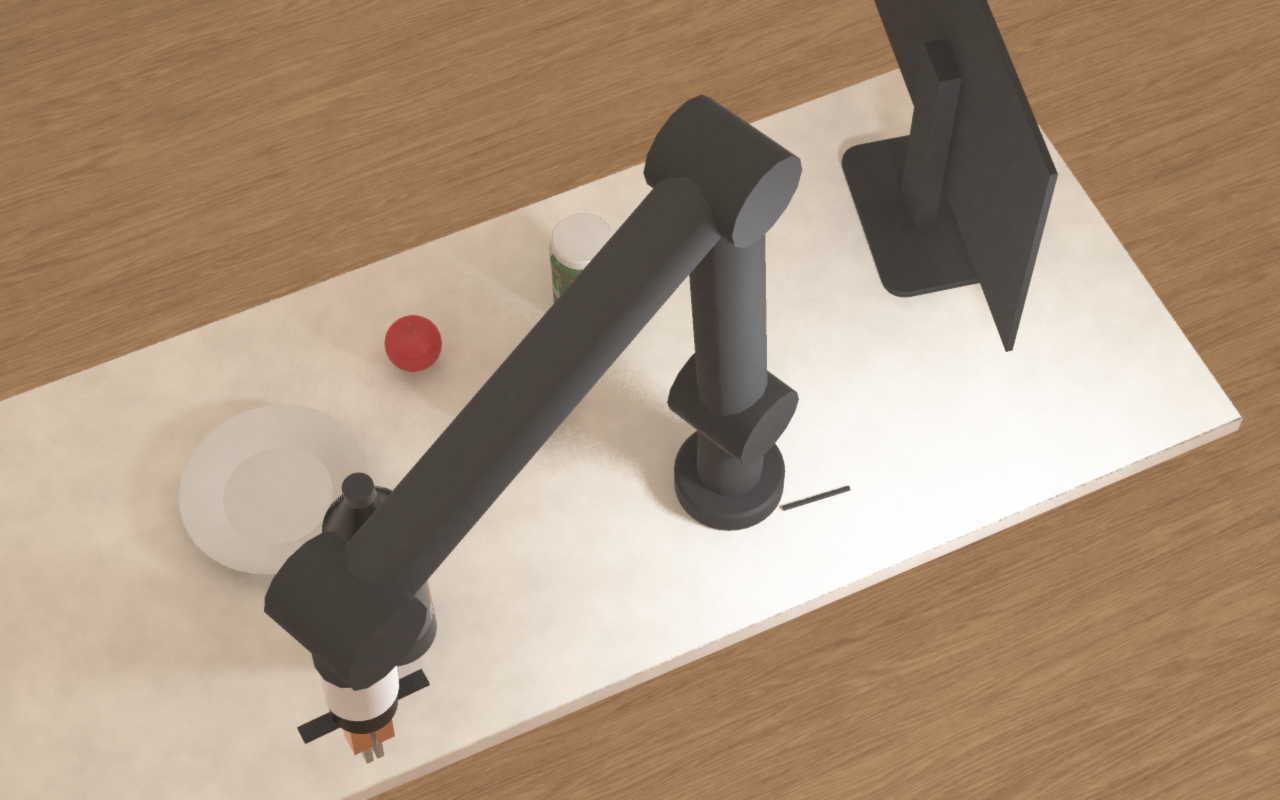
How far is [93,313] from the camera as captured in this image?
3582mm

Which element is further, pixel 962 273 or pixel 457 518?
pixel 962 273

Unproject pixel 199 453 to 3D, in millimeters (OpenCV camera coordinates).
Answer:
(-480, 58, 2328)

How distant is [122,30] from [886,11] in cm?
187.1

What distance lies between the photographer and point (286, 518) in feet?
7.557

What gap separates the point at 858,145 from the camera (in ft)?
8.347

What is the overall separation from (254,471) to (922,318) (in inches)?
30.25

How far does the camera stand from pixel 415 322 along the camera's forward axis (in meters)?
2.366

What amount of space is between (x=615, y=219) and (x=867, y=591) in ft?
3.336

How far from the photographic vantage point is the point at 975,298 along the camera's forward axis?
8.013 ft

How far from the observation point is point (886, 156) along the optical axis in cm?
253.5

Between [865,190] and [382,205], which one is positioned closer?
[865,190]

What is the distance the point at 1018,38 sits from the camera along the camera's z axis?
3.862 metres

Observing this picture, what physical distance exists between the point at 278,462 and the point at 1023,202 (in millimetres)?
849

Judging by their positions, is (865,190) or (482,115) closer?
(865,190)

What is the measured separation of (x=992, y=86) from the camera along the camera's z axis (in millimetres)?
2154

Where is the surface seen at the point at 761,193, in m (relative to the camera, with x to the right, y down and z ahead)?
(0.100, -0.171, 1.764)
